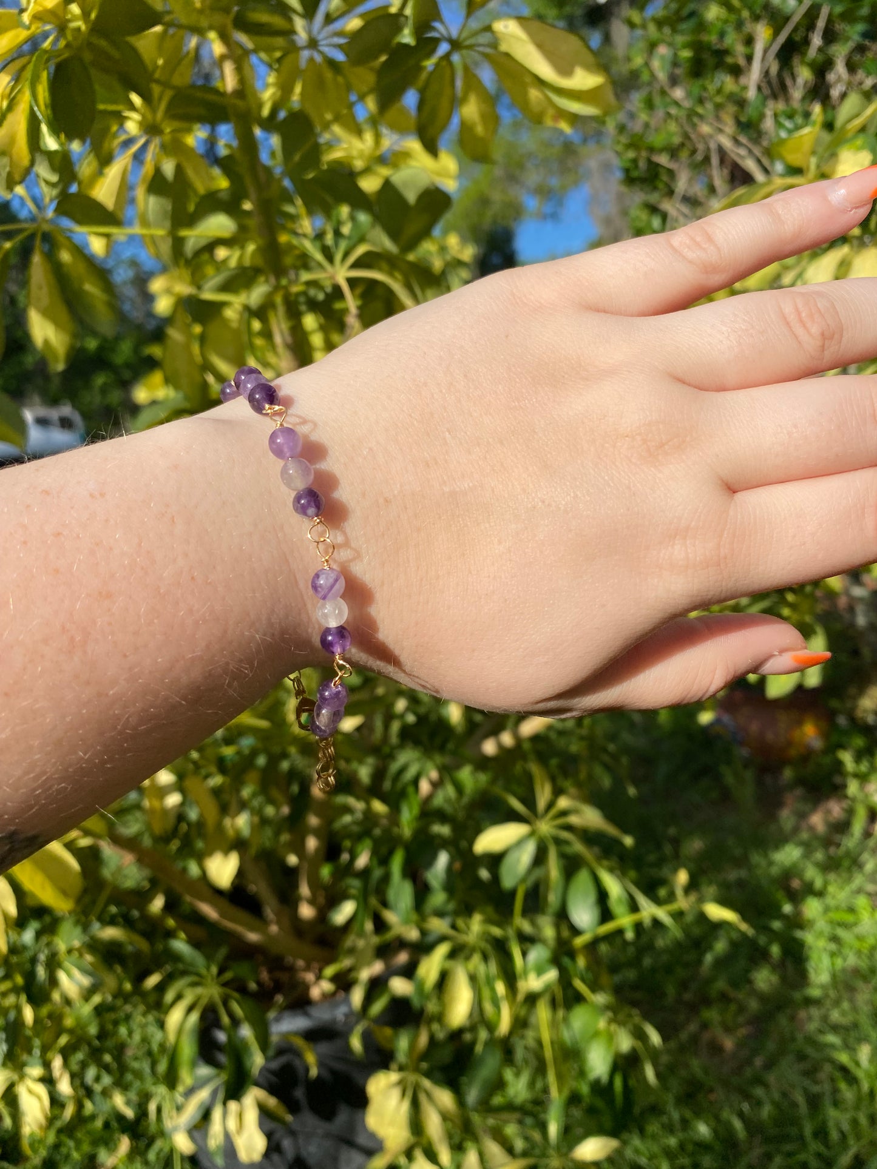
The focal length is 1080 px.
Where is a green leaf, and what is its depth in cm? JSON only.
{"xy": [48, 313], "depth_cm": 58.8}
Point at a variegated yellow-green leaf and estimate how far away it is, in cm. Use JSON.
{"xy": [550, 53], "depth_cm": 52.4}
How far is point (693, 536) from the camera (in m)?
0.44
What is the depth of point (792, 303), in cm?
46.3
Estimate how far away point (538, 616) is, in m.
0.43
